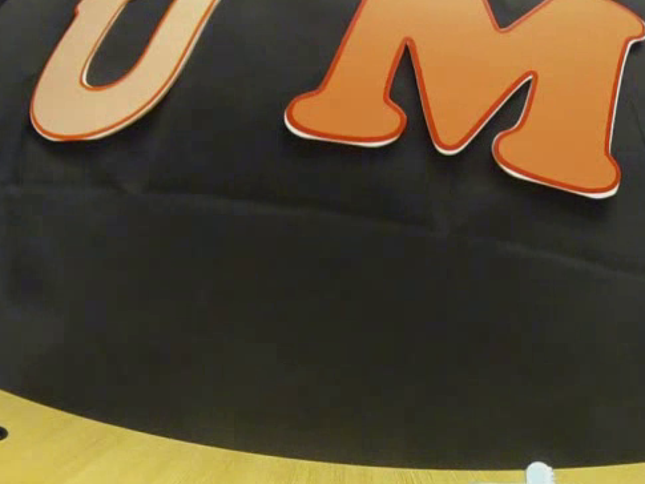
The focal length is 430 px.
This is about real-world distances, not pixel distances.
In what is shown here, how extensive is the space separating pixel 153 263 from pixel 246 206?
0.428ft

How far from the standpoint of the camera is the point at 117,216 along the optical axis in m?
0.470

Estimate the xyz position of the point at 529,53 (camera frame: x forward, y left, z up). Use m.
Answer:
(0.420, -0.214, 0.267)

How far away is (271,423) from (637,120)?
622mm

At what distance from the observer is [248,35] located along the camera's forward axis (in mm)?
450

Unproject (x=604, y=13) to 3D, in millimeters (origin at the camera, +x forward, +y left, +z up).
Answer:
(406, -320, 378)

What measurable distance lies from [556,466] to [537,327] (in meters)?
0.244

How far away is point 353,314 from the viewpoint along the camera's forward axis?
449mm

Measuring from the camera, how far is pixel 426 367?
0.446 m

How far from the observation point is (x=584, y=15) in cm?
40.9

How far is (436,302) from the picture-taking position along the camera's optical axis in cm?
44.2

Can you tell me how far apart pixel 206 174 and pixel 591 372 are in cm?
53.3

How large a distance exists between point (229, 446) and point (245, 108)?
44.3cm

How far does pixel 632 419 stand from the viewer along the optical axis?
0.420 m

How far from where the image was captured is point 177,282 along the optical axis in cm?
46.4

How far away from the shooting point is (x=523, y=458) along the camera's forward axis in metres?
0.442

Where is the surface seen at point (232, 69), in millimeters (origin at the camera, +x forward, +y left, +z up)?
(452, 119, 224)

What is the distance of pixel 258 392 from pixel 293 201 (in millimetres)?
243
